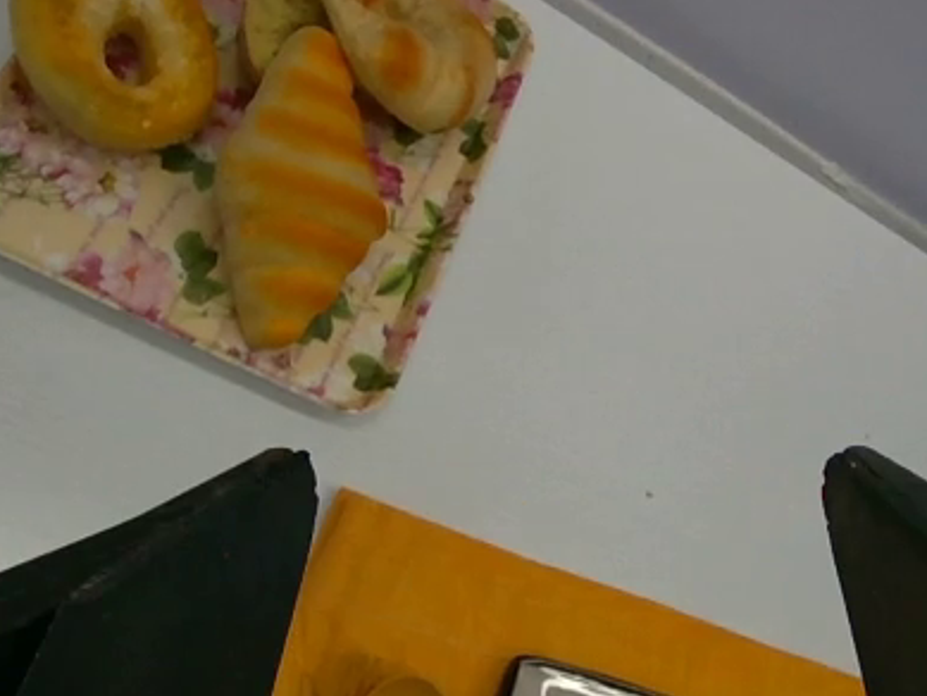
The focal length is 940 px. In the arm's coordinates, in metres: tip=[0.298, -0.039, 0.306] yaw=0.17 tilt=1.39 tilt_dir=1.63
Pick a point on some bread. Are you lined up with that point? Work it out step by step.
Bread: pixel (299, 199)
Where the gripper would land if lowered vertically: (207, 691)
Gap right in the image ≈ -0.010 m (as if seen from straight overhead; perspective puts the point's pixel right of the landing spot)
Gap up in the image ≈ 0.198 m
Image right, in the arm's axes = (cos(yaw), sin(yaw)) = (cos(0.17), sin(0.17)) = (0.986, 0.169)
Image up, in the arm's axes = (-sin(yaw), cos(yaw)) = (-0.169, 0.986)
Move = gap right * image right + gap up * image up = -0.010 * (0.986, 0.169) + 0.198 * (-0.169, 0.986) = (-0.043, 0.194) m
Goal = tip + move = (0.298, -0.039) + (-0.043, 0.194) = (0.255, 0.155) m
Length of the move = sqrt((-0.043)^2 + 0.194^2) = 0.199 m
Lined up (within 0.02 m)? 0.199 >= 0.02, so no
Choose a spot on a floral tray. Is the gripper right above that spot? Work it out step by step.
Floral tray: pixel (117, 227)
Where the gripper would land if lowered vertically: (207, 691)
Gap right in the image ≈ -0.076 m
Gap up in the image ≈ 0.192 m
Image right, in the arm's axes = (cos(yaw), sin(yaw)) = (cos(0.17), sin(0.17)) = (0.986, 0.169)
Image up, in the arm's axes = (-sin(yaw), cos(yaw)) = (-0.169, 0.986)
Move = gap right * image right + gap up * image up = -0.076 * (0.986, 0.169) + 0.192 * (-0.169, 0.986) = (-0.107, 0.176) m
Goal = tip + move = (0.298, -0.039) + (-0.107, 0.176) = (0.191, 0.137) m
Length of the move = sqrt((-0.107)^2 + 0.176^2) = 0.206 m
Lined up (within 0.02 m)? 0.206 >= 0.02, so no
